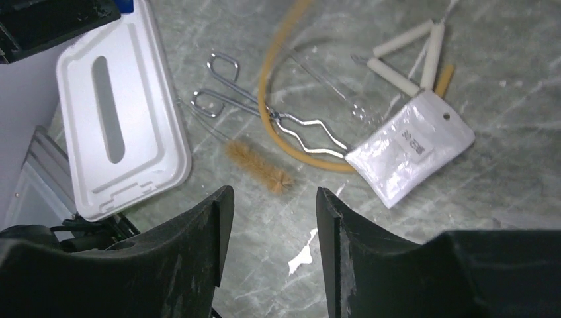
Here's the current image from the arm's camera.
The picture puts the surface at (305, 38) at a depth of 31 cm.
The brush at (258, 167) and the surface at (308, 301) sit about 15 cm from each other.
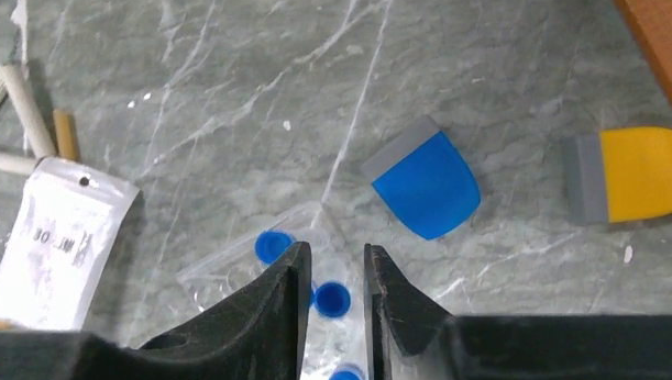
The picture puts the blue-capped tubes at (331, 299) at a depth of 17 cm.
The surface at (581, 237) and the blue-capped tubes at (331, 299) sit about 14 cm from each other.
